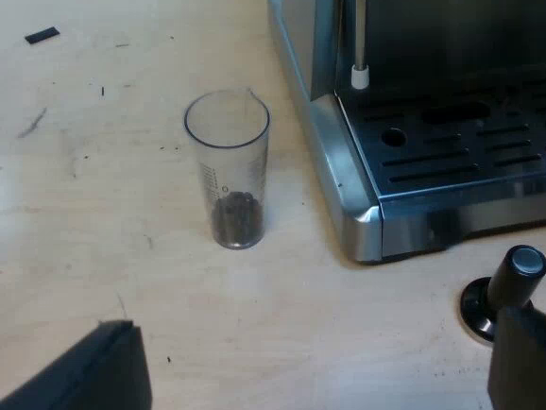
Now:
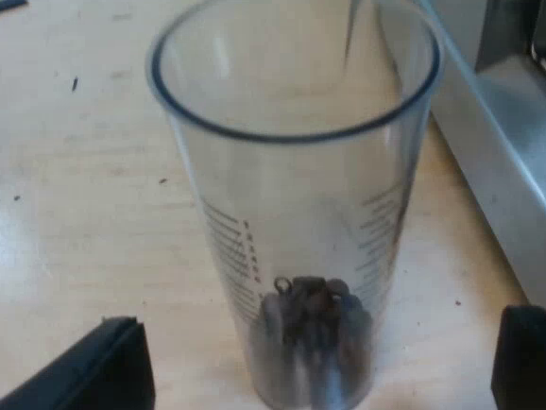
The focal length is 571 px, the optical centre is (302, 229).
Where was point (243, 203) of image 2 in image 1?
[213, 163]
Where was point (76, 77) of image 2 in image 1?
[103, 87]
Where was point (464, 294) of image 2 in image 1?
[305, 200]
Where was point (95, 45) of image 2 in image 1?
[109, 64]
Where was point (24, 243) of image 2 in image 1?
[96, 180]
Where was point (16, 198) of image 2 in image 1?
[85, 157]
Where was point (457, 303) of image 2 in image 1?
[302, 204]
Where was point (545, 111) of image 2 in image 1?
[334, 121]
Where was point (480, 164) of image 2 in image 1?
[312, 143]
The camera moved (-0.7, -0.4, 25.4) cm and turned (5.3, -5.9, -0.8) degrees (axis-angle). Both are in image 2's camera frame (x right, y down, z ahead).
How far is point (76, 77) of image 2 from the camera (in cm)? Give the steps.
In image 1: (103, 87)
Lens distortion: small
With the camera's turn undone = (103, 87) rotated by (-5.3, 5.9, 0.8) degrees = (171, 143)
Parallax in x = 171 − 76 = 95 px
Pixels from centre = 171 − 302 = -131 px
Depth = (focal length × move right − pixels from centre × move ahead) / parallax = (571 × (-0.7) − (-131) × 25.4) / 95 = (-399.7 − (-3327.4)) / 95 = 2927.7 / 95 = 30.8 cm
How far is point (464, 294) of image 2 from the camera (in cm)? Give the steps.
In image 1: (305, 200)
Lens distortion: small
With the camera's turn undone = (305, 200) rotated by (-5.3, 5.9, 0.8) degrees = (364, 253)
Parallax in x = 364 − 464 = -100 px
Pixels from centre = 364 − 302 = 62 px
Depth = (focal length × move right − pixels from centre × move ahead) / parallax = (571 × (-0.7) − 62 × 25.4) / (-100) = (-399.7 − 1574.8) / (-100) = -1974.5 / (-100) = 19.7 cm
